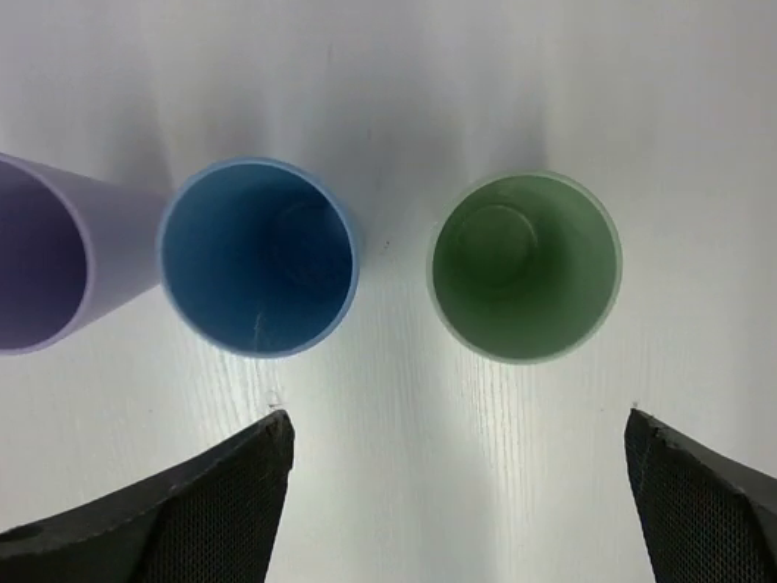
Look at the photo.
Prompt: Which appears later when sweeping across the photo from left to right, the blue cup at (257, 244) or the green cup at (526, 259)?
Options: the green cup | the blue cup
Response: the green cup

Prompt: If the camera were centred on the blue cup at (257, 244) and should pan to centre the green cup at (526, 259), which pan direction would be an error, right or left?
Options: right | left
Response: left

